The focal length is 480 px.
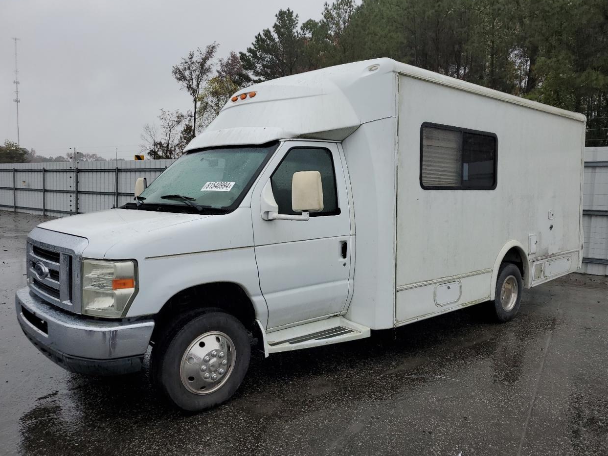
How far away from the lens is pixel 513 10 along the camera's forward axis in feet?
59.2

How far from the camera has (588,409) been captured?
4096mm

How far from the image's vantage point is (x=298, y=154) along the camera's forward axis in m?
4.44

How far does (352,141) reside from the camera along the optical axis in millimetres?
4745

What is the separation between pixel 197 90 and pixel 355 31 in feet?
48.9

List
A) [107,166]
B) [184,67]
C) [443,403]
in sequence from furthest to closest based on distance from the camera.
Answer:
1. [184,67]
2. [107,166]
3. [443,403]

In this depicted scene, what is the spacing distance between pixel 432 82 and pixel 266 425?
3711 millimetres

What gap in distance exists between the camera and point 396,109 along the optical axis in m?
4.65

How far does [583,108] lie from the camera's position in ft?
53.8

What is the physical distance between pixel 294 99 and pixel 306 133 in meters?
0.45

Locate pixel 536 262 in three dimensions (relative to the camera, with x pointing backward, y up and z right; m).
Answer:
(-6.82, -0.49, 3.30)

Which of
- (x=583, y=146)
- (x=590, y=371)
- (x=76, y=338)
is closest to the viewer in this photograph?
(x=76, y=338)

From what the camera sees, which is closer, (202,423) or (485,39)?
(202,423)

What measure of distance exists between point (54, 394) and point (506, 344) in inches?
193

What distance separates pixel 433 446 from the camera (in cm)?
349

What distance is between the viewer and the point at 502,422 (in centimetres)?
386

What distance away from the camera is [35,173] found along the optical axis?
23722 mm

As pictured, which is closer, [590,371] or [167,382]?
[167,382]

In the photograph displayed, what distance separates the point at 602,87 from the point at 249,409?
1600 cm

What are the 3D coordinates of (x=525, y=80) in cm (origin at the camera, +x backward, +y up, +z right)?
(-2030, 620, 932)

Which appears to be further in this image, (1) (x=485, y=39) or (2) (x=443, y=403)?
(1) (x=485, y=39)

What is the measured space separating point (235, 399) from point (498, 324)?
405cm

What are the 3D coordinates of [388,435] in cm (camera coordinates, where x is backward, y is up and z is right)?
(-363, -156, 64)
